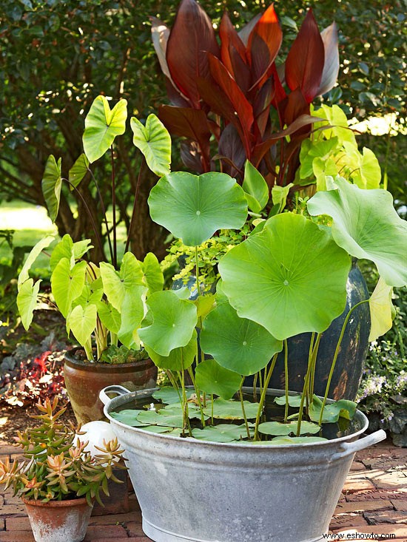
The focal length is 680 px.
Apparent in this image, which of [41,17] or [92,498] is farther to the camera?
[41,17]

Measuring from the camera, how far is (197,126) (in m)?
2.78

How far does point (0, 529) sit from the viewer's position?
2049mm

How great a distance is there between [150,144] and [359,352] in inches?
42.1

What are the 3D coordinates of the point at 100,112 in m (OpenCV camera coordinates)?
(-0.36, -0.55, 2.37)

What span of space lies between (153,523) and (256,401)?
0.49 meters

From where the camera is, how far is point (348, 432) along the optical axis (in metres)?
1.90

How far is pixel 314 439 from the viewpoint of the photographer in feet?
5.82

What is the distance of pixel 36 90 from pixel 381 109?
1.73m

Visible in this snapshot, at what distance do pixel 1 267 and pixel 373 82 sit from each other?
2468 millimetres

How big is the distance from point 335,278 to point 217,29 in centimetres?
238

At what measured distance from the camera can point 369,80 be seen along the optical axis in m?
3.42

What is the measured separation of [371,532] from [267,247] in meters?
0.95

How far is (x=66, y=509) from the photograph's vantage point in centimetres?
188

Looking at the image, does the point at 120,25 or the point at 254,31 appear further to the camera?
the point at 120,25

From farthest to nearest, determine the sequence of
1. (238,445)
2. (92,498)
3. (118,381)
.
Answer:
(118,381) > (92,498) > (238,445)

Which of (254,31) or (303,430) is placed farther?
(254,31)

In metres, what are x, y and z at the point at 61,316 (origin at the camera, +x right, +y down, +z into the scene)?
(-0.90, 0.29, 4.29)

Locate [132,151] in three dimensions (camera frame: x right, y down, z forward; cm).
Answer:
(-47, -80, 452)

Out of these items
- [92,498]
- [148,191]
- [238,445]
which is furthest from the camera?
[148,191]

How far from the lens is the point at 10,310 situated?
160 inches

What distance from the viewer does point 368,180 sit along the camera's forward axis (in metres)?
2.66

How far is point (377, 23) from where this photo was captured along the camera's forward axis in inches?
131
